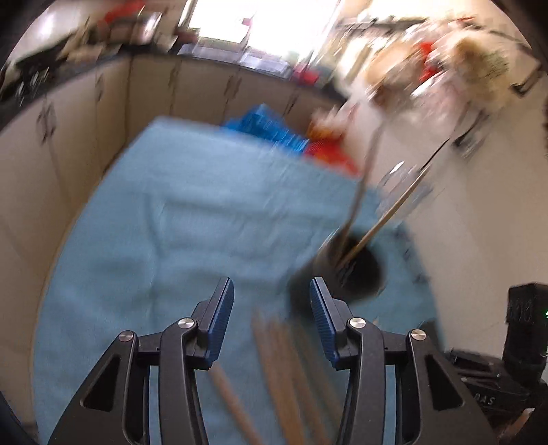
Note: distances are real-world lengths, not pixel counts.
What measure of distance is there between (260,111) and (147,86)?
2.831ft

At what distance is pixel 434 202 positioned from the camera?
0.536 meters

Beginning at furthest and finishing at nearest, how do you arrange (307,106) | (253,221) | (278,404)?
(307,106) → (253,221) → (278,404)

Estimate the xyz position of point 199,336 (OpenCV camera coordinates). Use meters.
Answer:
(-0.030, 0.045, 0.076)

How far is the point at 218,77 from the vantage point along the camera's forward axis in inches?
38.70

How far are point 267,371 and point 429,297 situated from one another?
16.18 inches

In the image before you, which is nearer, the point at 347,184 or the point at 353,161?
the point at 347,184

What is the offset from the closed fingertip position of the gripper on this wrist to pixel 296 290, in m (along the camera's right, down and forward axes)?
(0.028, 0.038, 0.107)

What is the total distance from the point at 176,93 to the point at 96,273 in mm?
1292

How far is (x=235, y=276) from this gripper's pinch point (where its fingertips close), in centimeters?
12.8

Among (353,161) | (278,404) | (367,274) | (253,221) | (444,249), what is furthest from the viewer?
(353,161)

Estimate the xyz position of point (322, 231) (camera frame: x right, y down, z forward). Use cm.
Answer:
(8.7, 0.5, 36.0)

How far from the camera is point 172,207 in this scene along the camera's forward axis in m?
0.271

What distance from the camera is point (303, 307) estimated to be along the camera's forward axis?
231 millimetres

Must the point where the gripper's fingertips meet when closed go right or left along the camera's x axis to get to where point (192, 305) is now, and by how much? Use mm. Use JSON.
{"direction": "left", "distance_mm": 86}

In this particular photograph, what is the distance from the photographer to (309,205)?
15.43 inches

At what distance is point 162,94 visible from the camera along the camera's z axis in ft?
3.293

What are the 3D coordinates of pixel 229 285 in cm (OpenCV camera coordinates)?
(-2.6, 3.4, 12.0)

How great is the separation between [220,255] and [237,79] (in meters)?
1.191

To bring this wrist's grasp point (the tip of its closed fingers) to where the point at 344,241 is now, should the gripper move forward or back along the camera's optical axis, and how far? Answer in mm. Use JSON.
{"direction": "forward", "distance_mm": 83}

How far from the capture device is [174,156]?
1.110 ft

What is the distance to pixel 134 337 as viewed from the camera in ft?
0.220

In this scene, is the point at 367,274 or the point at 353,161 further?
the point at 353,161

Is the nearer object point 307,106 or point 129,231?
point 129,231

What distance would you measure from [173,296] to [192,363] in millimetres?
159

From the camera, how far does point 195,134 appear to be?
16.05 inches

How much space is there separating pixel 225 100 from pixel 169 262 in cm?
122.1
